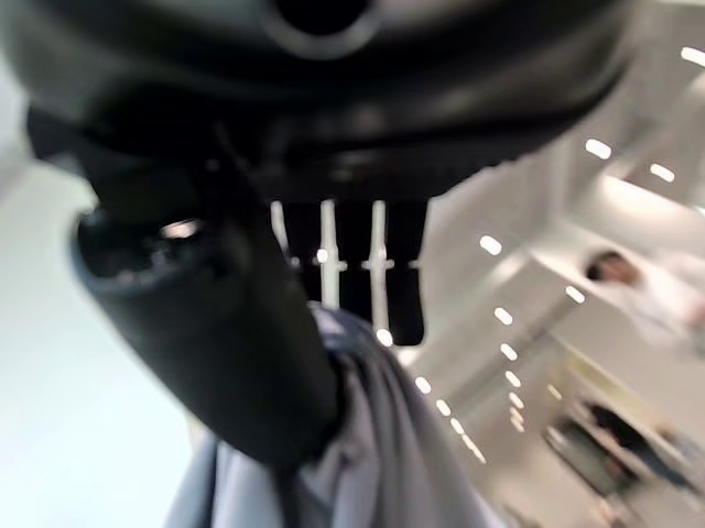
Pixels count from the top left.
Which lies at the greater depth: pixel (190,224) or pixel (373,342)? Answer: pixel (373,342)
Would you say pixel (391,151) lies more than 4 centimetres from where the camera is? Answer: yes
Camera distance of pixel (409,129)? In centimeters, please. Digits only. Answer: 6.3
how far pixel (132,333) from pixel (391,151)
In centimeters, please. Digits only. Answer: 6.5
Estimate the distance that separates pixel (464,116) and pixel (546,89). In centimeters, please. Digits only. Answer: 1.3
